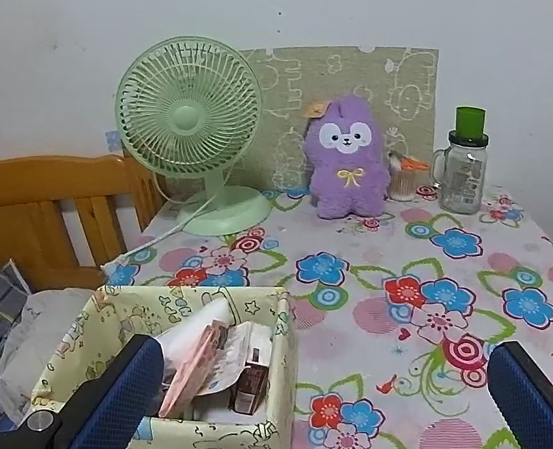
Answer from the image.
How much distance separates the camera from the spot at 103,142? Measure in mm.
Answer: approximately 778 mm
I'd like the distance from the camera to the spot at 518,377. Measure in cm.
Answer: approximately 8.2 cm
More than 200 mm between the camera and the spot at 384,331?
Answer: yes
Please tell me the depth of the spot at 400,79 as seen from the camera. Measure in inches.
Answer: approximately 26.7 in
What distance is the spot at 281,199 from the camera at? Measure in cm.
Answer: approximately 75.2 cm
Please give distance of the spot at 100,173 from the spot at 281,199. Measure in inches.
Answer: approximately 15.6 in
